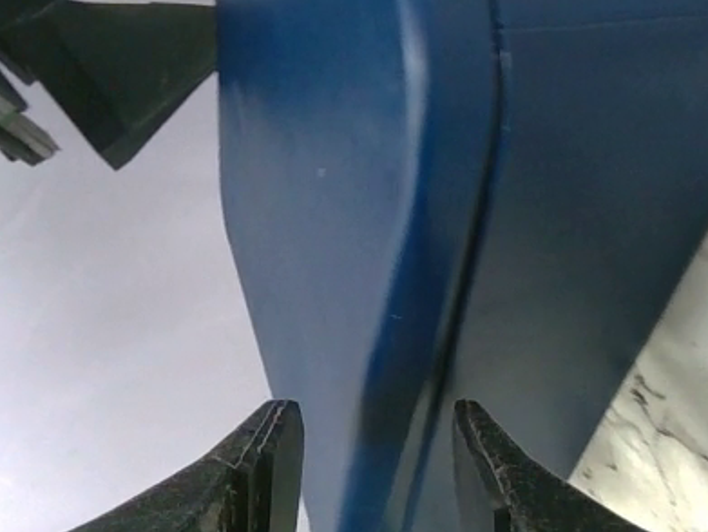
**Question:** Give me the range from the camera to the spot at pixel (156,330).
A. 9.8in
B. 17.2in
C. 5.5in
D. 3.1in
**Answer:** B.

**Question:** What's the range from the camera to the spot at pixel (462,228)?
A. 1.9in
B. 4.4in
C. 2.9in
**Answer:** B.

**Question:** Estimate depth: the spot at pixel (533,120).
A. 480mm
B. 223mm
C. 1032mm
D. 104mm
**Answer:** D.

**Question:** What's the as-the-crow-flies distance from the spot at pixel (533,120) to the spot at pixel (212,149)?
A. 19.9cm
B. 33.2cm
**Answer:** B.

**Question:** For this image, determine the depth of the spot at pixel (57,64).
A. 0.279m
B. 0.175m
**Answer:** A.

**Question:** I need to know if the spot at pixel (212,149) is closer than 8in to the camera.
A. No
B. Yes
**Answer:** A.

